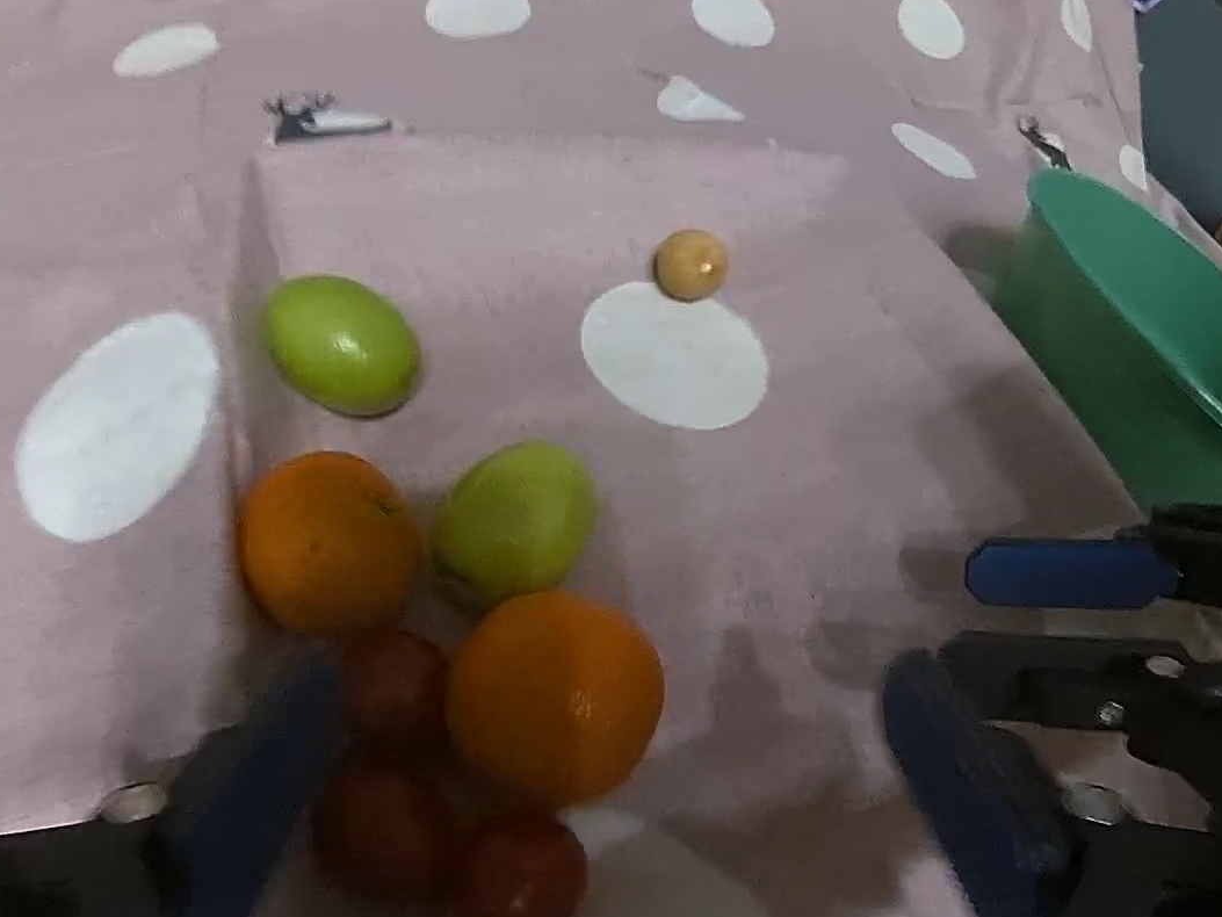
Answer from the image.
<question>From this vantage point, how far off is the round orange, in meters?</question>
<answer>roughly 0.127 m</answer>
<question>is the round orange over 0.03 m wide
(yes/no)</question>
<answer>yes</answer>
